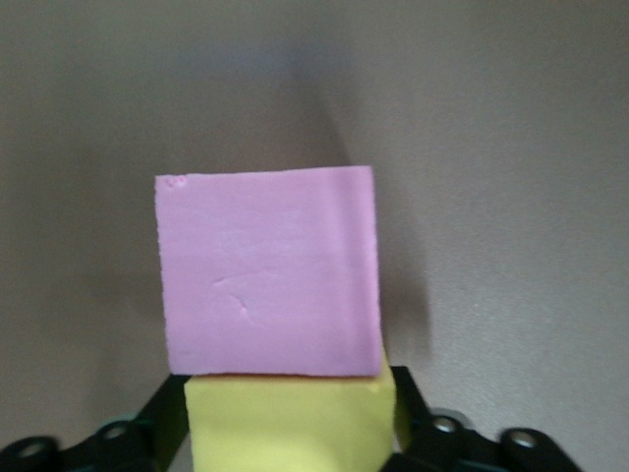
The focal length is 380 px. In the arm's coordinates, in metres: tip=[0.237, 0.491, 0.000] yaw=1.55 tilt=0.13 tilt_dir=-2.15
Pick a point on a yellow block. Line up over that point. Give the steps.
Yellow block: at (290, 422)
Going straight down, the gripper lands at: (291, 376)
Error right in the picture ≈ 0.009 m
Error up in the picture ≈ 0.007 m, after correcting for the viewing angle (in raw pixels, the point is below the landing spot)
Picture right, in the arm's axes = (cos(yaw), sin(yaw)) = (cos(1.55), sin(1.55)) = (0.021, 1.000)
Picture up, in the arm's axes = (-sin(yaw), cos(yaw)) = (-1.000, 0.021)
Move = error right × picture right + error up × picture up = 0.009 × (0.021, 1.000) + 0.007 × (-1.000, 0.021) = (-0.007, 0.009) m
New position = tip + move = (0.237, 0.491) + (-0.007, 0.009) = (0.230, 0.500) m
Length of the move = √((-0.007)² + 0.009²) = 0.011 m
Already lined up (within 0.02 m)? 0.011 < 0.02, so yes
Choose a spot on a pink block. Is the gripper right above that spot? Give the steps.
Pink block: at (267, 273)
Going straight down, the gripper lands at: (291, 376)
Error right in the picture ≈ 0.003 m
Error up in the picture ≈ 0.051 m
Picture right, in the arm's axes = (cos(yaw), sin(yaw)) = (cos(1.55), sin(1.55)) = (0.021, 1.000)
Picture up, in the arm's axes = (-sin(yaw), cos(yaw)) = (-1.000, 0.021)
Move = error right × picture right + error up × picture up = 0.003 × (0.021, 1.000) + 0.051 × (-1.000, 0.021) = (-0.051, 0.004) m
New position = tip + move = (0.237, 0.491) + (-0.051, 0.004) = (0.186, 0.495) m
Length of the move = √((-0.051)² + 0.004²) = 0.051 m
Lined up (within 0.02 m)? 0.051 ≥ 0.02, so no
